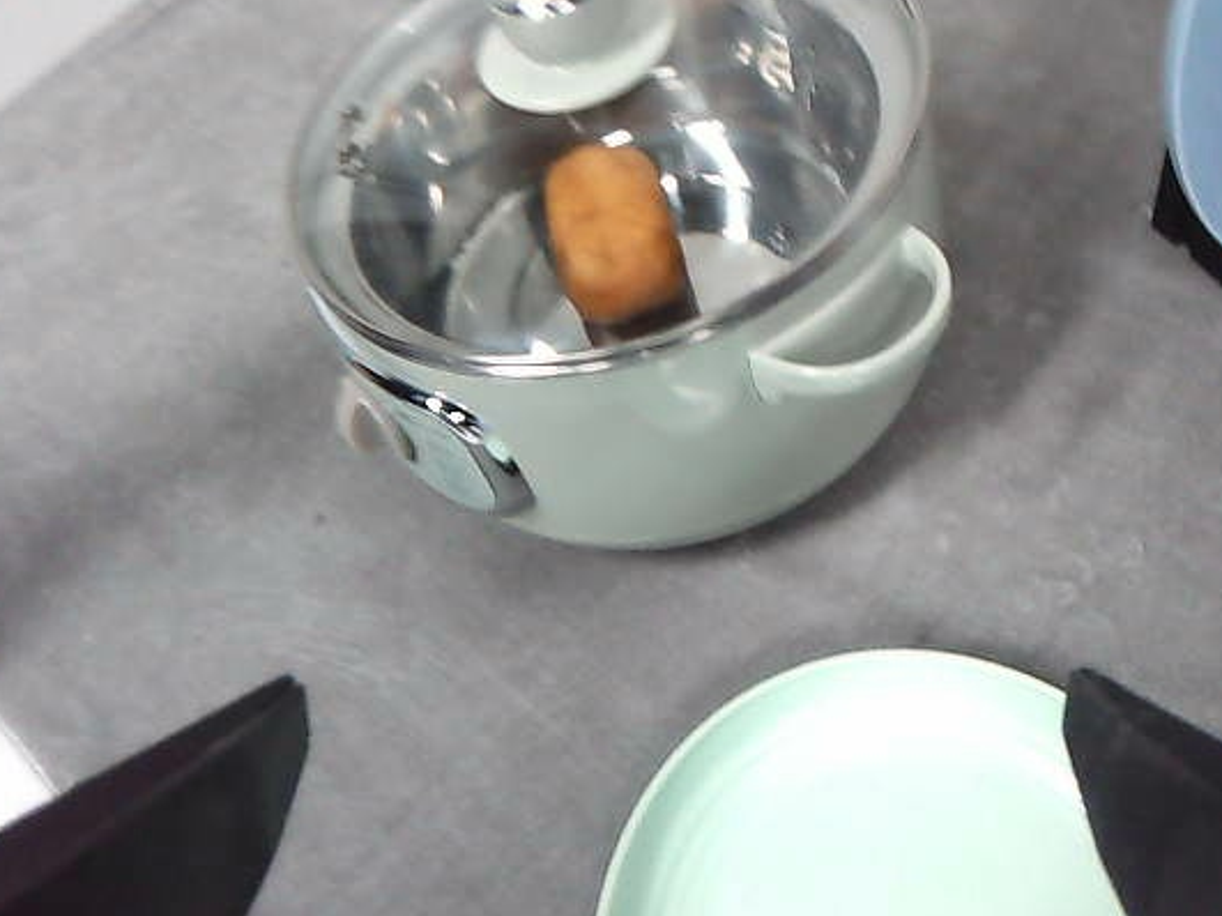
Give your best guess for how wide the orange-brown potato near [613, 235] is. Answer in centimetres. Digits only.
4.9

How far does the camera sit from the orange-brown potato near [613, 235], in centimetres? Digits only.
40.5

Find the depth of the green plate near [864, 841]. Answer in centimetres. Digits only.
35.2

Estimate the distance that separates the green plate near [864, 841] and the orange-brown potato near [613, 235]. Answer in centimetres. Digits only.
23.9

